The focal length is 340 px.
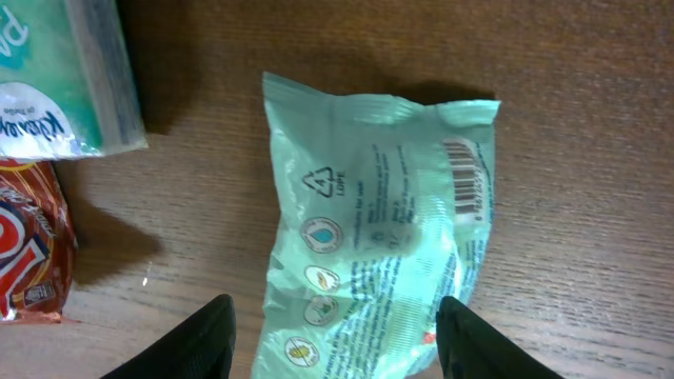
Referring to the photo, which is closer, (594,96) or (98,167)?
(594,96)

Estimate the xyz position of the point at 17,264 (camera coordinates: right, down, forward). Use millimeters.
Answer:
(-142, 34, 152)

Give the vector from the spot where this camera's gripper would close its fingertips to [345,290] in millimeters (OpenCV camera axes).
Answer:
(4, -1, 19)

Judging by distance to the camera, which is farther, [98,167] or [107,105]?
[98,167]

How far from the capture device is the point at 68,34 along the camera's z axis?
0.366 feet

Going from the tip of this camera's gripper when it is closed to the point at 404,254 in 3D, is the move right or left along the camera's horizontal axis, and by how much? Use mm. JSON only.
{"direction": "right", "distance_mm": 22}

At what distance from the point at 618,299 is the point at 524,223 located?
54mm

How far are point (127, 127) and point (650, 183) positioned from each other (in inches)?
7.95

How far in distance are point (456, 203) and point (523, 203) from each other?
0.168ft

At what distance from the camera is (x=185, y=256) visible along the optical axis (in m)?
0.168

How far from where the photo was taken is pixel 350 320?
0.116 metres

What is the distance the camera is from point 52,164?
16.4cm

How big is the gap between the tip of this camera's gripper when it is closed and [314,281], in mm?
21

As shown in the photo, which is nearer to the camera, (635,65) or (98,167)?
(635,65)

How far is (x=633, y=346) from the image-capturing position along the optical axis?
0.489 ft

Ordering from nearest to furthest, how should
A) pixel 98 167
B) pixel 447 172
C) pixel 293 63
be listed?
1. pixel 447 172
2. pixel 293 63
3. pixel 98 167

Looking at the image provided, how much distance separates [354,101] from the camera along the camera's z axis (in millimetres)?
110

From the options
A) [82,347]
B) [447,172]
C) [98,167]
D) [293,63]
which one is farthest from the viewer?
[82,347]

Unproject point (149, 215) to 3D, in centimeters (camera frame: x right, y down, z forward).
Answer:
(-8.9, 1.3, 16.4)

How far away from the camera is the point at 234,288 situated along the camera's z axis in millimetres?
170

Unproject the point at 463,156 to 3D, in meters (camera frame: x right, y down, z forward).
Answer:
(0.041, -0.010, 0.108)

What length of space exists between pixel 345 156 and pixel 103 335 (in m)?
0.188

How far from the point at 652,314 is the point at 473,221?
10.7cm

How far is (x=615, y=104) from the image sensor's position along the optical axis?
0.400ft

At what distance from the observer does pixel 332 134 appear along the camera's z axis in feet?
0.337

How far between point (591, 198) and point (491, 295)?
57 millimetres

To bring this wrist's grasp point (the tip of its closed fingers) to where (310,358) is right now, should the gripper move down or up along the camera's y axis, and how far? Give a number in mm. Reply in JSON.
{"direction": "down", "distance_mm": 25}
